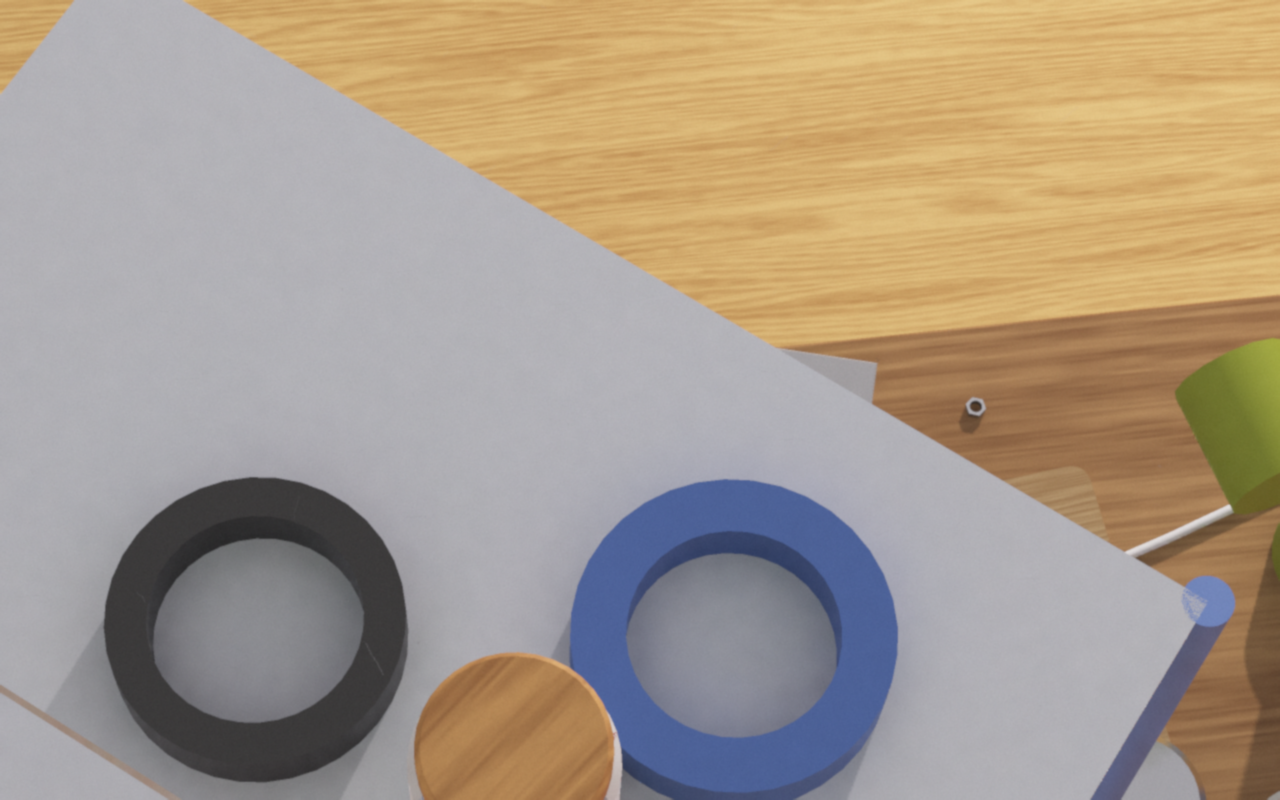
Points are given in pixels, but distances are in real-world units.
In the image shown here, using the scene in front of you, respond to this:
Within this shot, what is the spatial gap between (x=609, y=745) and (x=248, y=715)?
0.551 feet

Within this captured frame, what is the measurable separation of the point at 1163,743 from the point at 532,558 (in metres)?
0.553

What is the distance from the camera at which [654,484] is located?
1256 millimetres

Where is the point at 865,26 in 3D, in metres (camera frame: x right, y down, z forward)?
(0.183, -0.304, 2.805)

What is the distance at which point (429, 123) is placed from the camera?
276.1cm

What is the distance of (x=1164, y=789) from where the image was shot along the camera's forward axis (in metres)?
1.688

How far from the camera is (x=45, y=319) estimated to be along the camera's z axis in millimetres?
1273

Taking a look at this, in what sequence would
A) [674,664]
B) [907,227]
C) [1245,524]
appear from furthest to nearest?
[907,227], [1245,524], [674,664]

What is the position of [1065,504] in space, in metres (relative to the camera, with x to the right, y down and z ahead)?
(0.229, 0.056, 1.859)

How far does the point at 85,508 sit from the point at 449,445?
0.133m

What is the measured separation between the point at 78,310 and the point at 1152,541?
75.7 centimetres

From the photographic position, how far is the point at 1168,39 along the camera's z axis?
280.8 cm

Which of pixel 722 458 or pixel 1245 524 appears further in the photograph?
pixel 1245 524

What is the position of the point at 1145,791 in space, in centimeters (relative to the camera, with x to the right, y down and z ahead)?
(24.7, 19.1, 168.7)

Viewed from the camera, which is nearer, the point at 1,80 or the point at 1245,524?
the point at 1245,524

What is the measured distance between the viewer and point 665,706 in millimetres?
1225

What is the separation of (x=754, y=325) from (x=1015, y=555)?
57.48 inches

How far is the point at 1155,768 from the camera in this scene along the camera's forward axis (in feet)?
5.550

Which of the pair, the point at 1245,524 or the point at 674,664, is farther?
the point at 1245,524

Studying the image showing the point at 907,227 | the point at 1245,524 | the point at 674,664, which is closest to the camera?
the point at 674,664

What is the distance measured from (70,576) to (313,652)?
0.092m

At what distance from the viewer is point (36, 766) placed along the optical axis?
1.492 m

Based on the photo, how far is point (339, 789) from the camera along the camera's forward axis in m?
1.210
